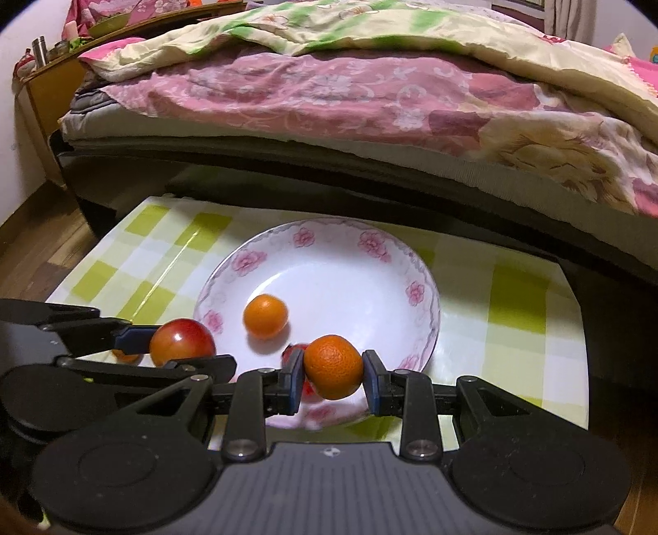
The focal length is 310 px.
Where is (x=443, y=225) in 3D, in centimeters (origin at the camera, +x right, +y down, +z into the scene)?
(9.8, -5.4, 25.2)

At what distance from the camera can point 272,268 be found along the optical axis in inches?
10.54

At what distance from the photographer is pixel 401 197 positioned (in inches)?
10.04

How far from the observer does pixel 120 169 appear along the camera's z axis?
429 millimetres

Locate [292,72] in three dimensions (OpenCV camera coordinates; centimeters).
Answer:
(-3.6, -19.8, 23.1)

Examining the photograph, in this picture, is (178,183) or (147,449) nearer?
(147,449)

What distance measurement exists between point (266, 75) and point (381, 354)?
10.48 inches

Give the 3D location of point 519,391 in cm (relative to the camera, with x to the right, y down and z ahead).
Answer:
(13.9, 7.8, 18.7)

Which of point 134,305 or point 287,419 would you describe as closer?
point 287,419

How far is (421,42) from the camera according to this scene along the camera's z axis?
19.3 cm

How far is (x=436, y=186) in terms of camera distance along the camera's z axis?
240mm

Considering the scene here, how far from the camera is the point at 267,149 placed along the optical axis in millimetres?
292

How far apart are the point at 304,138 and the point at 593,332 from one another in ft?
1.062

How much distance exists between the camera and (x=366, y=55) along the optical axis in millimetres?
218

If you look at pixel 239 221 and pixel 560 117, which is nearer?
pixel 560 117

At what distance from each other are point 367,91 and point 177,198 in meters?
0.299

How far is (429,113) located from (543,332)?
19.5cm

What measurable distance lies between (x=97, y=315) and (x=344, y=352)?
15.2 cm

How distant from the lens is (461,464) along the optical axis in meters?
0.049

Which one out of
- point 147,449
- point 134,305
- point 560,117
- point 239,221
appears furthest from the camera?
point 239,221

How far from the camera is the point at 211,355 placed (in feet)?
0.556

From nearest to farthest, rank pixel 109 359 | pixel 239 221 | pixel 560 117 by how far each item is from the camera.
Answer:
pixel 560 117
pixel 109 359
pixel 239 221

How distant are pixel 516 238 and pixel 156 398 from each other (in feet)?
0.864
